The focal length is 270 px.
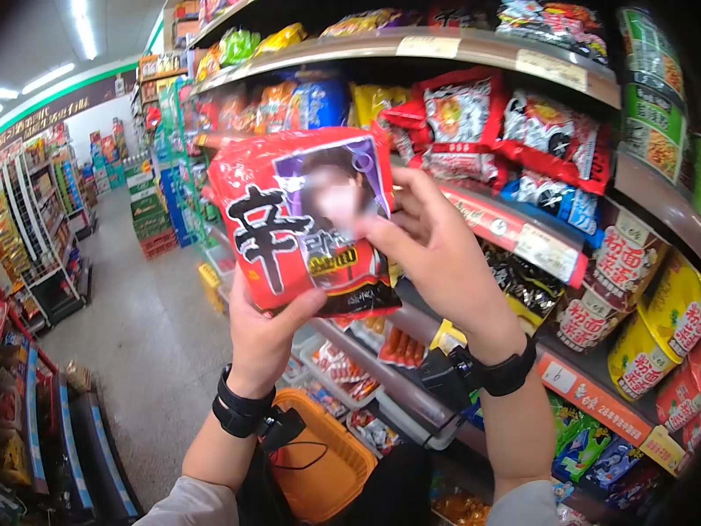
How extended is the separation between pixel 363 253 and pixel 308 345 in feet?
2.068

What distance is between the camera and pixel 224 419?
9.18 inches

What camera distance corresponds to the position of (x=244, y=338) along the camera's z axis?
0.220 meters

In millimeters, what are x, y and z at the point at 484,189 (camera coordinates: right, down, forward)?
(171, -92, 303)

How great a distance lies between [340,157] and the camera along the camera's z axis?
0.184 metres

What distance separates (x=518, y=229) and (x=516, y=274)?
0.345 ft

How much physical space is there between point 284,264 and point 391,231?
84 mm

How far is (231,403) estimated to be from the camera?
9.13 inches

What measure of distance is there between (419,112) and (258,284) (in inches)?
12.07

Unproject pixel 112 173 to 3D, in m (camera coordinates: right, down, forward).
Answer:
(-5.094, -2.019, 3.872)

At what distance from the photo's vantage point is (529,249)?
0.263 meters

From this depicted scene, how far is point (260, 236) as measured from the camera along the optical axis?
0.632 ft

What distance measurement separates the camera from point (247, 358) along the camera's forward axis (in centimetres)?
21.4

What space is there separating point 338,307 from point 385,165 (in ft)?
0.430

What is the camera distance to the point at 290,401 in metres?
0.839

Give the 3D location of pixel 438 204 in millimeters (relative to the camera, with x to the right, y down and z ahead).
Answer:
(64, -42, 185)

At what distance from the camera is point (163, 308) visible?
1.420 m
